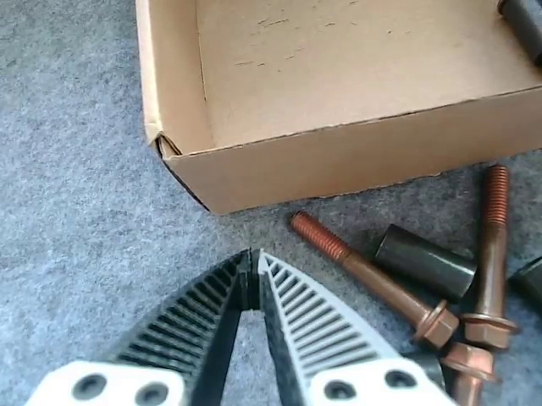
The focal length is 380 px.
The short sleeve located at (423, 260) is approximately 15 mm in width.
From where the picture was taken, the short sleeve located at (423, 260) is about 137 mm away.
